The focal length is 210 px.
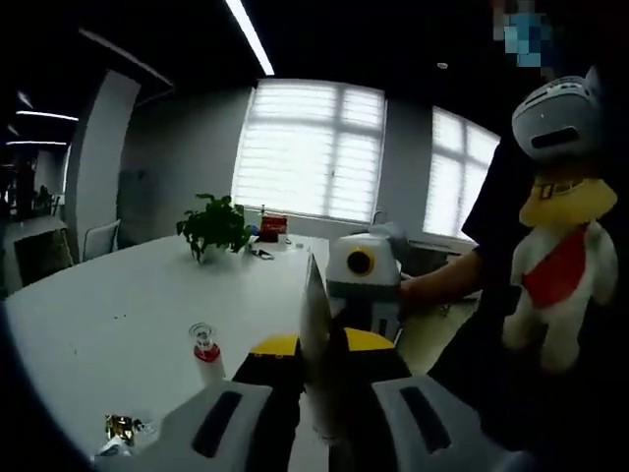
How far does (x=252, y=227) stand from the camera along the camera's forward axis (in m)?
1.492

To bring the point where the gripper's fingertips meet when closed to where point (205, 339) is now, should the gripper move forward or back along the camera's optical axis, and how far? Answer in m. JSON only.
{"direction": "forward", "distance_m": 0.124}

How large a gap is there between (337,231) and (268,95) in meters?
2.067

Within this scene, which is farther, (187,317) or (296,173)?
(296,173)

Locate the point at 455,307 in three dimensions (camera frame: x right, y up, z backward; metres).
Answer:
(1.911, -1.008, -2.338)

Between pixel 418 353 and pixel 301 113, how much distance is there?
2.968 metres

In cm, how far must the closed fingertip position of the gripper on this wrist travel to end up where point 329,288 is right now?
9.3

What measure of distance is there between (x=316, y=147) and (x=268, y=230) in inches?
53.83

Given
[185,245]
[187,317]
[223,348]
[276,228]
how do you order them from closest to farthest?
[223,348], [187,317], [185,245], [276,228]

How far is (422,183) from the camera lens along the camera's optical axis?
237.9 cm

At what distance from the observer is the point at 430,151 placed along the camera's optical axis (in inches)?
91.36

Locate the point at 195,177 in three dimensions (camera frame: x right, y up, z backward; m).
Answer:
(-1.671, 0.779, -2.359)

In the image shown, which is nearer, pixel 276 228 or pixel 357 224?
pixel 276 228

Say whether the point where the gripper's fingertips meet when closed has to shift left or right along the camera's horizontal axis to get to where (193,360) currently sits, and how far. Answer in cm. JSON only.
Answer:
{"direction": "left", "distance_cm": 28.5}

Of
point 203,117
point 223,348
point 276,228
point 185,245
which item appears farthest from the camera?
point 203,117

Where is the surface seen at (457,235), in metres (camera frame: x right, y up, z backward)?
(1.978, 0.000, -2.508)

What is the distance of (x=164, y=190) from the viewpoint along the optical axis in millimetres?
2347

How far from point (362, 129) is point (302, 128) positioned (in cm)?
76.3

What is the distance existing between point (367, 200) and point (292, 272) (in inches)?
69.53

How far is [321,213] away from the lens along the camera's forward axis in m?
2.543

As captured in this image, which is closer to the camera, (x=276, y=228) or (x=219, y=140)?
(x=276, y=228)

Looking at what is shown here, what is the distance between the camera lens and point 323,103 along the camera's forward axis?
7.616 ft

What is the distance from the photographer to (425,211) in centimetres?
242.7

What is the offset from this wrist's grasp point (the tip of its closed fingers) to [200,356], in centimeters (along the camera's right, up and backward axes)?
(-18.0, -13.4, -11.5)

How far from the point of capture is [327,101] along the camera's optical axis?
2316 mm

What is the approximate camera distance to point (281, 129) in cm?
237.7

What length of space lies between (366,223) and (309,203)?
0.746 m
